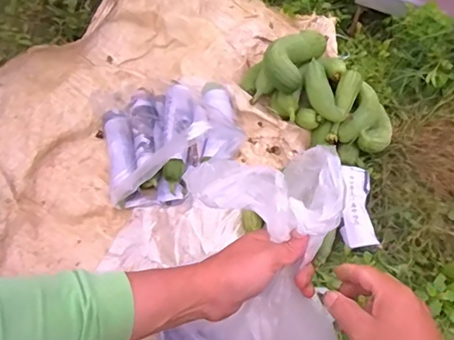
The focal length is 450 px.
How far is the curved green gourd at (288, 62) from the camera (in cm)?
103.0
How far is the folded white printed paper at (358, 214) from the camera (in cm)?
91.7
